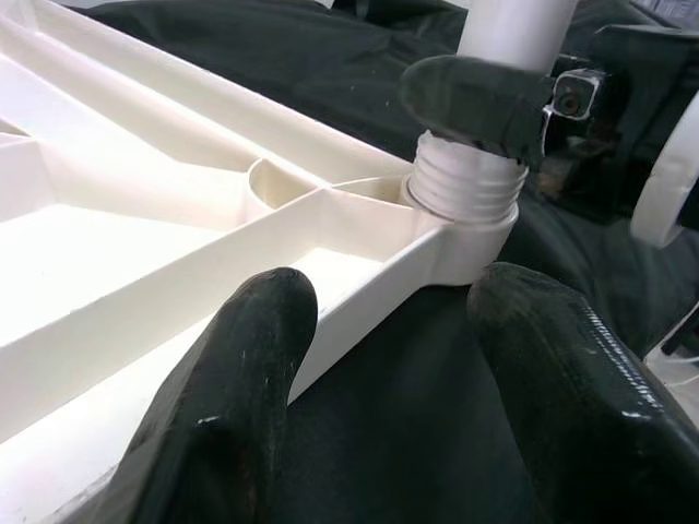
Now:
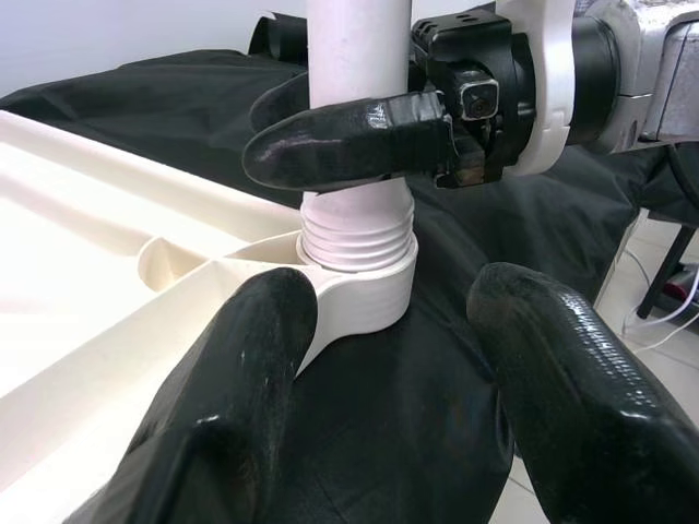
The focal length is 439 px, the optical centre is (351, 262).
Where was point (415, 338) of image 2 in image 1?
hidden
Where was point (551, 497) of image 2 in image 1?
on the gripper
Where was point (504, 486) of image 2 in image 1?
hidden
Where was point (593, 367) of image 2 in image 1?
on the gripper
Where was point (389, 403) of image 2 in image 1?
[472, 361]
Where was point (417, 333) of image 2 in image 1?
hidden
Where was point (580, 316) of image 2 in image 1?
on the gripper
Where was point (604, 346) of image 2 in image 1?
on the gripper
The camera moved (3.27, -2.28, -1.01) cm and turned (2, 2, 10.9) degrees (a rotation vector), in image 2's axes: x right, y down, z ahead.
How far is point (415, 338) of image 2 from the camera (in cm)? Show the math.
In image 1: hidden, so can't triangulate
Estimated depth ≈ 21.0 cm
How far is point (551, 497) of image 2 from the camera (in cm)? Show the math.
In image 1: it moves with the camera, so can't triangulate
Estimated depth ≈ 6.6 cm
